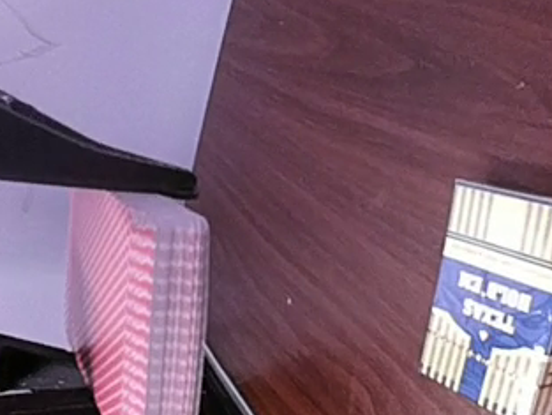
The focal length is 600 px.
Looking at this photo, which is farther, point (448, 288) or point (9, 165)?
point (448, 288)

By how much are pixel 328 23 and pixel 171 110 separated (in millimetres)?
240

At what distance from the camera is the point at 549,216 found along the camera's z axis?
0.691ft

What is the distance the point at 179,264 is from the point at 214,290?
1.245ft

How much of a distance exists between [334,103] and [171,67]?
0.785 feet

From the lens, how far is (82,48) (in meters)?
0.519

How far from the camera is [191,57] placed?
0.558m

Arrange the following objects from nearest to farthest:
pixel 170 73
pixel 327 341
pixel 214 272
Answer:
pixel 327 341, pixel 214 272, pixel 170 73

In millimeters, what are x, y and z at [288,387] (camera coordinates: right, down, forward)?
(8, 123, 398)

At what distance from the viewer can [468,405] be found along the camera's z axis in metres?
0.263

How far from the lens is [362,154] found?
13.57 inches

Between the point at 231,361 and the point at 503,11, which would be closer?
the point at 503,11

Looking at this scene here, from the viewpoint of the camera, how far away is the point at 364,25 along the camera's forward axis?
347 mm

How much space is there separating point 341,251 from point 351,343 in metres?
0.055

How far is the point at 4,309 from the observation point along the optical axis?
0.591 metres

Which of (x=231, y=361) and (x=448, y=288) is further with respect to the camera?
(x=231, y=361)

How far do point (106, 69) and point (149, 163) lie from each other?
0.409 metres

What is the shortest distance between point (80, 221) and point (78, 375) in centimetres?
5.2

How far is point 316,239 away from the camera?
38.0cm

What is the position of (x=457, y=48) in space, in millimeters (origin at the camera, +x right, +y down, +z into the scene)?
(90, -78, 281)

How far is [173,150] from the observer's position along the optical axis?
0.593 meters

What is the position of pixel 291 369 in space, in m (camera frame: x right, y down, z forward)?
(0.011, 0.109, 0.394)

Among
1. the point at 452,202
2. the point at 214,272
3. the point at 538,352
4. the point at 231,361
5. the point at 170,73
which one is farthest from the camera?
the point at 170,73
